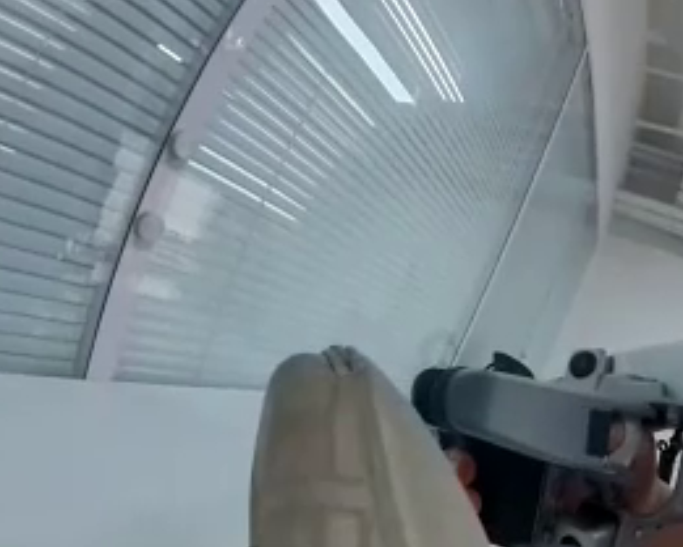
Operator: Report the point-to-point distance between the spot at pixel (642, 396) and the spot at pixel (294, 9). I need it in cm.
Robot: 60.8cm
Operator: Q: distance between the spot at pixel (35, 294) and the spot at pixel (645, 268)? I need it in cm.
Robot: 405.2cm
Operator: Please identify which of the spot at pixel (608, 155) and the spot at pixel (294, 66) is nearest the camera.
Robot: the spot at pixel (294, 66)
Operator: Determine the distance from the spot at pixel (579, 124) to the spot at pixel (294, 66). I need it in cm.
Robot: 159.5cm
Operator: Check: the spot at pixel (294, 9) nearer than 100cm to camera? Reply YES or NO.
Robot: YES
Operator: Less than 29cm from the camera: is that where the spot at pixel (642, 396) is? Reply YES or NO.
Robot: YES
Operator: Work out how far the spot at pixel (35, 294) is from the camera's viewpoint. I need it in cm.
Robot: 38.8cm
